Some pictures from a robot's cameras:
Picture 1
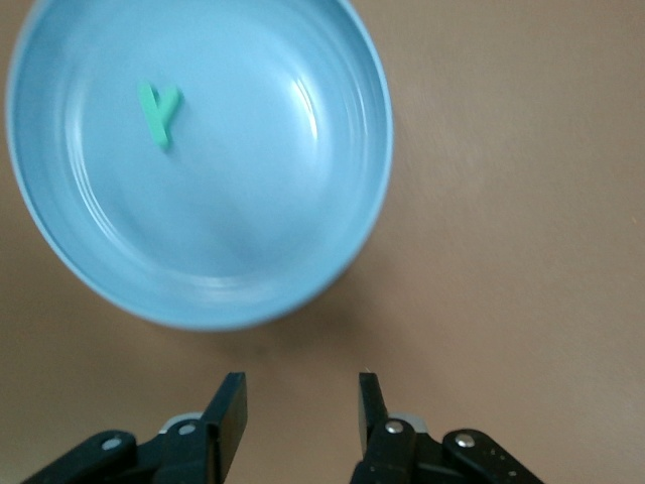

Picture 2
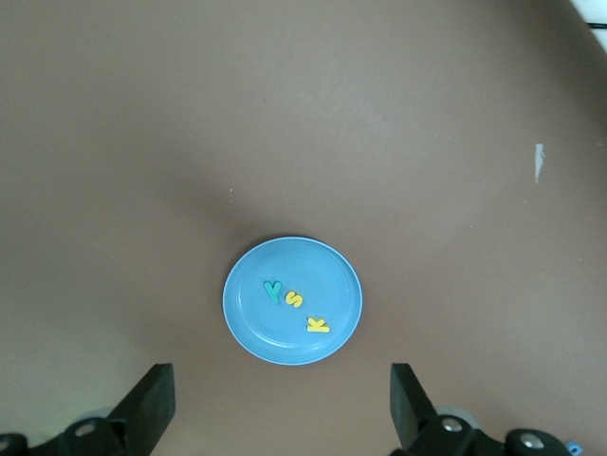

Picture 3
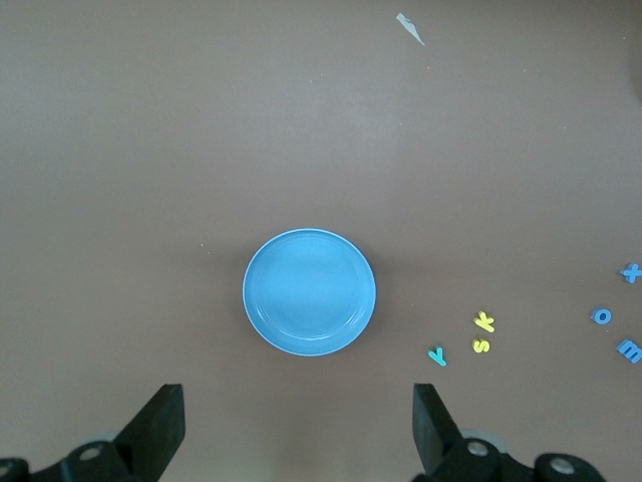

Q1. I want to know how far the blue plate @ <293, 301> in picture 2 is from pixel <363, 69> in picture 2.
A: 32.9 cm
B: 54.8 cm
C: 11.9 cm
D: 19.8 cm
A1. A

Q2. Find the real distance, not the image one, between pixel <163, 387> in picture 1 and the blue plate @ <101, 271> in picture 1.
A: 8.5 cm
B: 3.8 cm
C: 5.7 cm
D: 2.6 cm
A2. A

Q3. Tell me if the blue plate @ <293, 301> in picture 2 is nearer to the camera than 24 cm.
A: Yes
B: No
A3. B

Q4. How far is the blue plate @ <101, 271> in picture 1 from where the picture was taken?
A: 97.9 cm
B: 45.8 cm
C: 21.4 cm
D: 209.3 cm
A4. C

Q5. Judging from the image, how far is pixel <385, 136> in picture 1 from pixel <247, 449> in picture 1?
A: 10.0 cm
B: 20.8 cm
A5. B

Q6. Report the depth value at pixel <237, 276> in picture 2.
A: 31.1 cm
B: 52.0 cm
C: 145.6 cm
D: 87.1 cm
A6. B

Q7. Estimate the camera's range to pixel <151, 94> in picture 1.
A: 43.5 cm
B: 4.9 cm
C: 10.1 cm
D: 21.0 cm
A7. D

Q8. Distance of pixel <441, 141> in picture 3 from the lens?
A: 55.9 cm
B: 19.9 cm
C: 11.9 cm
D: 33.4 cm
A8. A

